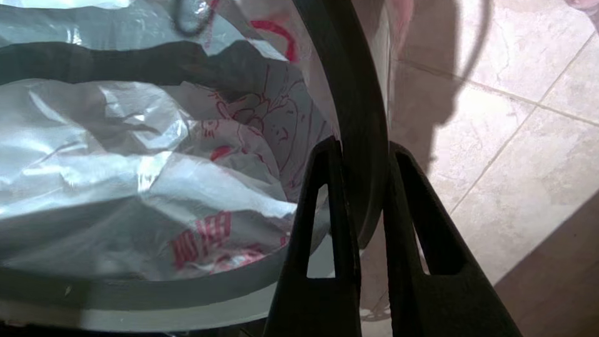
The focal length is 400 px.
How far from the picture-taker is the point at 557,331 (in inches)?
31.61

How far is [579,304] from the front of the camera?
28.88 inches

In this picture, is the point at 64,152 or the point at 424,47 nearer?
the point at 64,152

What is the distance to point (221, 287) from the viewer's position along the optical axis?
0.654 ft

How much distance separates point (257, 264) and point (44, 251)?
4.59 inches

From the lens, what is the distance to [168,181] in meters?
0.222

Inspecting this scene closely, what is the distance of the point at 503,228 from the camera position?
1.962 feet

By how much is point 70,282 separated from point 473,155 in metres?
0.452

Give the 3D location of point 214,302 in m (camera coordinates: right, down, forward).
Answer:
(-0.041, 0.064, 0.197)

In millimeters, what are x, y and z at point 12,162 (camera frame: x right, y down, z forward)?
(-144, -3, 214)

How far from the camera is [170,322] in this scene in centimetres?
20.7

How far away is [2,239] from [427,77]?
0.392m

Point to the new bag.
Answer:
(117, 146)

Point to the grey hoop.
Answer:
(349,90)

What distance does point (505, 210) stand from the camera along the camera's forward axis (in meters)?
0.571

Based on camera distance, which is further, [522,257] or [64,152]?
[522,257]

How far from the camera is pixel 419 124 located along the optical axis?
0.479 meters

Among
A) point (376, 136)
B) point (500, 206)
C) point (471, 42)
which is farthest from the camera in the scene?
point (500, 206)

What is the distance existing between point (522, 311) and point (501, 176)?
1.288ft
